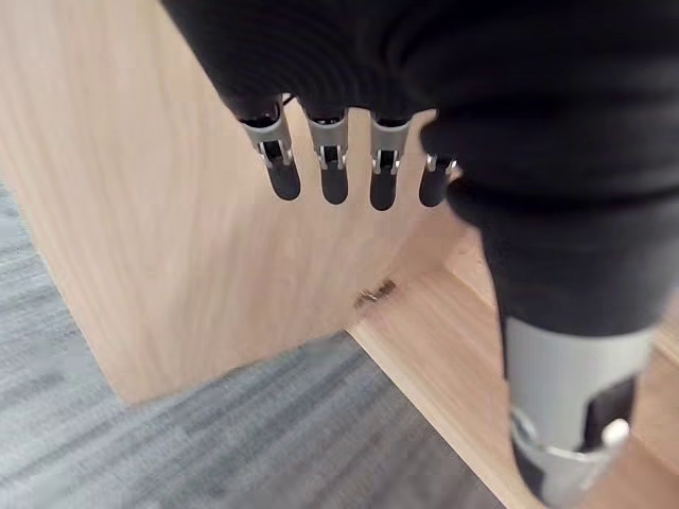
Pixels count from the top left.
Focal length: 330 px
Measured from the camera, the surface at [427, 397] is 546 mm away.
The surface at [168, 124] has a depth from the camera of 173 mm.
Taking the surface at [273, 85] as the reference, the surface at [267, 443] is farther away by 399 mm.
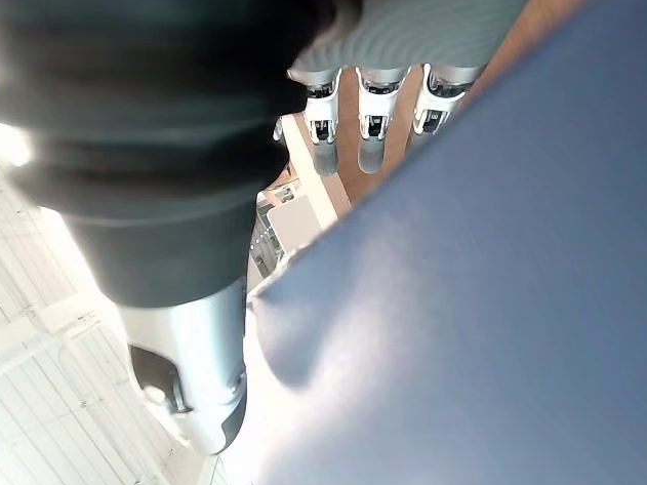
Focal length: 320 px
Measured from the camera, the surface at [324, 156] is 187 mm away.
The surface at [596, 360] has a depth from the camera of 50 mm.
